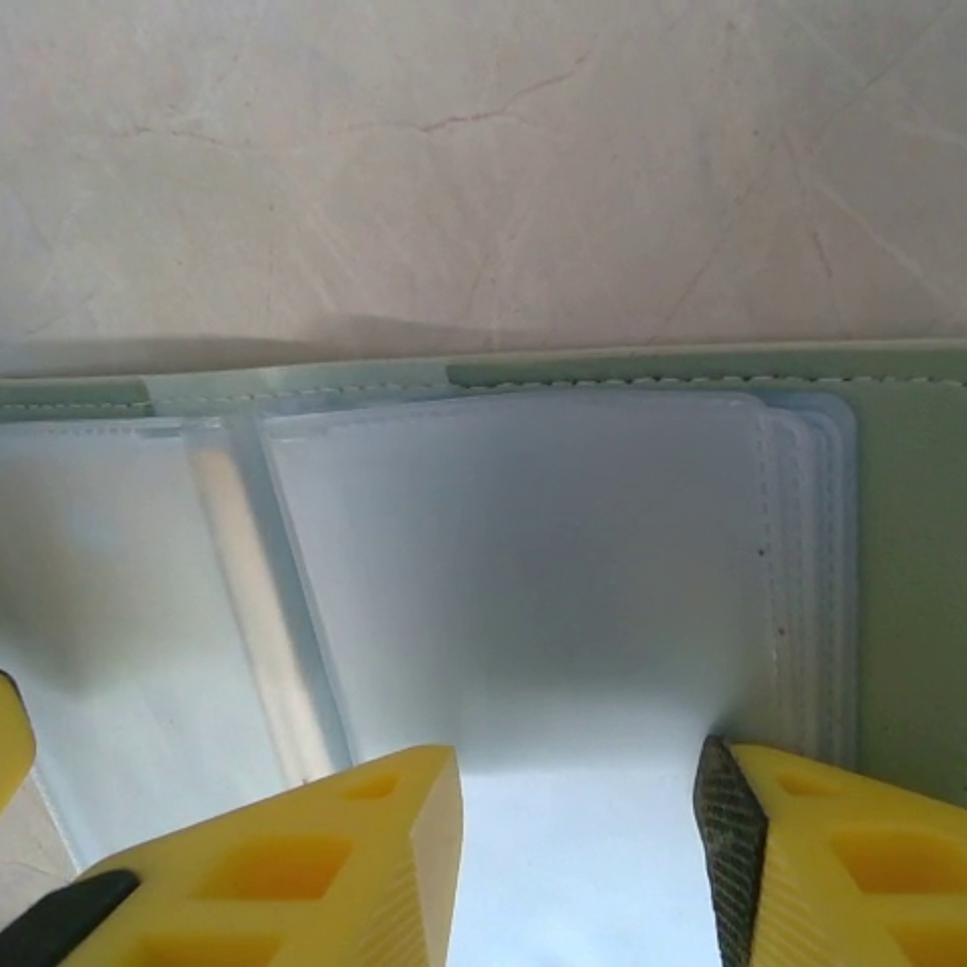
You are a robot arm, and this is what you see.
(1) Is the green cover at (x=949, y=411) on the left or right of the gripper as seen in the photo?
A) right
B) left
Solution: A) right
